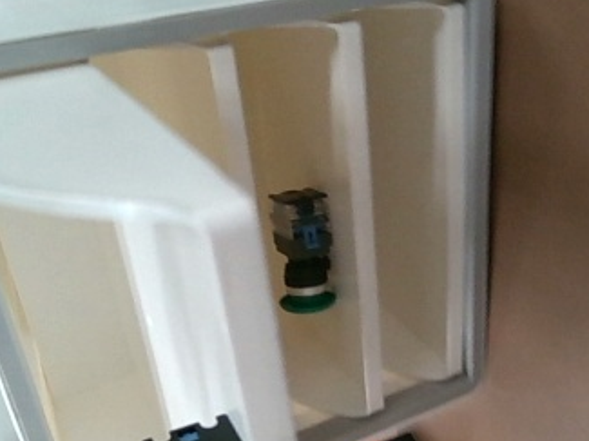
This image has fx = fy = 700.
(1) What depth does the camera see the spot at x=540, y=158 at?
A) 739 millimetres
B) 383 millimetres
C) 198 millimetres
D) 1427 millimetres
Solution: B
(2) What depth does the camera see the spot at x=229, y=423 at?
A) 1070 millimetres
B) 387 millimetres
C) 233 millimetres
D) 644 millimetres
Solution: C
(3) What depth does the camera see the spot at x=17, y=44 at?
A) 621 millimetres
B) 204 millimetres
C) 429 millimetres
D) 296 millimetres
Solution: D
(4) What depth does the camera see the spot at x=492, y=6 at?
A) 607 millimetres
B) 383 millimetres
Solution: B
